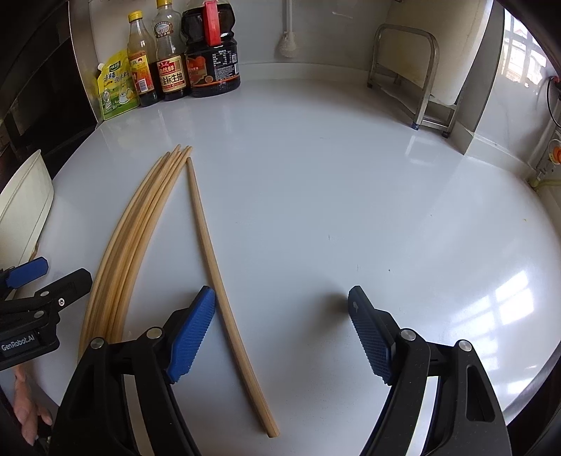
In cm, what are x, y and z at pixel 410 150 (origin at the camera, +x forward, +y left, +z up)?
(21.8, -16.1, 11.2)

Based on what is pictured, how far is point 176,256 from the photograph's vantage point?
0.455 ft

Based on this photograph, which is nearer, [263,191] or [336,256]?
[336,256]

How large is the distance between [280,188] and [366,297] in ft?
0.36

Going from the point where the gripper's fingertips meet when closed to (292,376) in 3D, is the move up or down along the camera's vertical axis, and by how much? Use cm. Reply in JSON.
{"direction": "down", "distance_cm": 3.6}

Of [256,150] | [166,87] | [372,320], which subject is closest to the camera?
[372,320]

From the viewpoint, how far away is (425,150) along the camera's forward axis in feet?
0.73

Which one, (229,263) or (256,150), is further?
(256,150)

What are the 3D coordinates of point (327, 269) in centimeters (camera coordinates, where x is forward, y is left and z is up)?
(13.4, -2.9, -1.9)

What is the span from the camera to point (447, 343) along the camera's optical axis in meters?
0.10

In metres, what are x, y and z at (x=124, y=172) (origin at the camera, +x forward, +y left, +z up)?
(0.200, 0.190, 0.081)

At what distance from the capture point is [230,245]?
14.4cm

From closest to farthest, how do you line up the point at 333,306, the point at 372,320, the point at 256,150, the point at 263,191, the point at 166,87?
the point at 372,320 < the point at 333,306 < the point at 263,191 < the point at 256,150 < the point at 166,87

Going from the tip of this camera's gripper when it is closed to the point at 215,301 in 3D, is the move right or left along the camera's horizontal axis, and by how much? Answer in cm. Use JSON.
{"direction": "left", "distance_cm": 4.1}

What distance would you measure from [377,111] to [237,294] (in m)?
0.34

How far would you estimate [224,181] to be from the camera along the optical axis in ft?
0.59

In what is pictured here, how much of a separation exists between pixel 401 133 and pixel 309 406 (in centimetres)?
32.4

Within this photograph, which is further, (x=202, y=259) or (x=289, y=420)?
(x=202, y=259)

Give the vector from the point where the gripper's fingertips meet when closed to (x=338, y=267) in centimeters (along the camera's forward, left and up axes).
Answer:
(0.5, -3.5, 1.9)

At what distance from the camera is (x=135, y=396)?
83mm

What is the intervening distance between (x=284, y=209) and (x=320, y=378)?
0.384ft

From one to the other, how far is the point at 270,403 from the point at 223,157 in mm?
209

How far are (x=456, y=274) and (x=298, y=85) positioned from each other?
0.41 metres

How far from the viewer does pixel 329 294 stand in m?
0.12

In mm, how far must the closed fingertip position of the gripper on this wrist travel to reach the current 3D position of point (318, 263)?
31

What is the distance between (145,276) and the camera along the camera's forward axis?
12.9 cm

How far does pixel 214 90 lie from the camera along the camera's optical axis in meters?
0.32
